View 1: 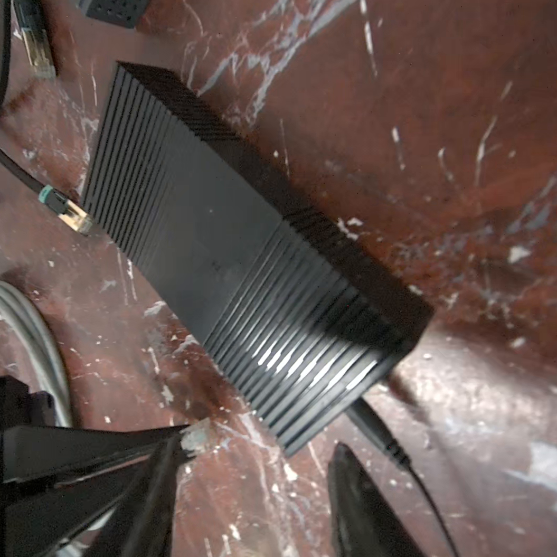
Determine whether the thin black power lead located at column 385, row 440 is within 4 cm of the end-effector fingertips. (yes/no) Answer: No
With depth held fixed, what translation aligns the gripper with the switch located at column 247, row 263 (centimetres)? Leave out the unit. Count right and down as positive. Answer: [0.1, -3.0]
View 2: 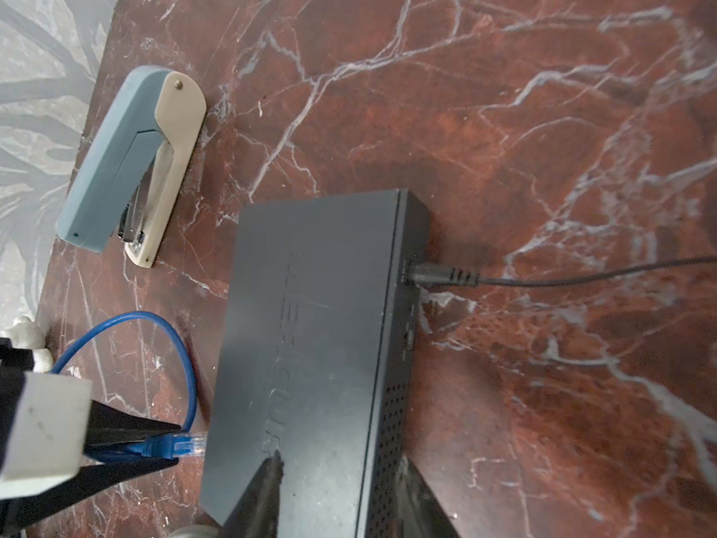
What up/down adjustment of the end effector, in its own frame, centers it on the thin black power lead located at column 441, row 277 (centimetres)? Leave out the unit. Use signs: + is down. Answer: -3.5
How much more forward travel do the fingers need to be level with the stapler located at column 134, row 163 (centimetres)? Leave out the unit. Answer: 20.3
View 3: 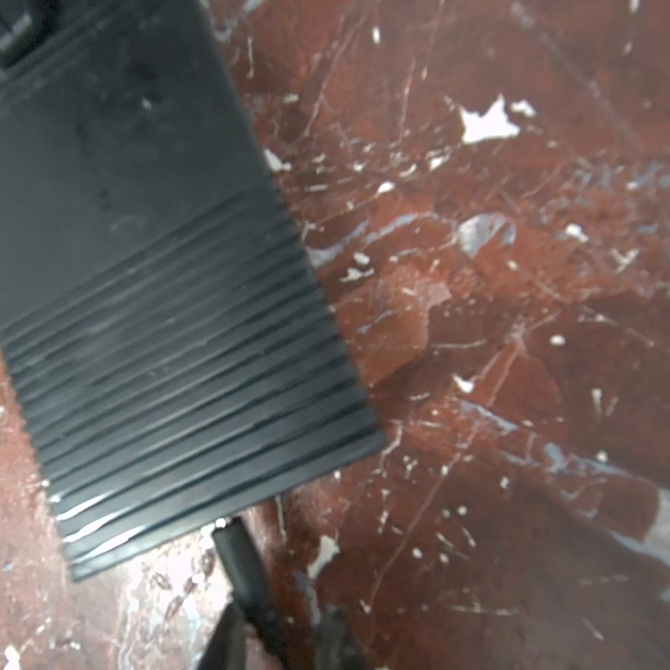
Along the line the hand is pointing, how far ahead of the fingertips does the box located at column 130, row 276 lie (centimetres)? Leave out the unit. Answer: 2.2
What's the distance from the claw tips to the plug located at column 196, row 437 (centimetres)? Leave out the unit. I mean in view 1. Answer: 8.7
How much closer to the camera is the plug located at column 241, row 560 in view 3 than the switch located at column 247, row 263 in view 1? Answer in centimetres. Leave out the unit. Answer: 2.7
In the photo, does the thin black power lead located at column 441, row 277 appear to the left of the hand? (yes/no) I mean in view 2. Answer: No
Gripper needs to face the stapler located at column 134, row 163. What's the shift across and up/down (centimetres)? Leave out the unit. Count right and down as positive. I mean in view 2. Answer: [-15.0, -5.6]
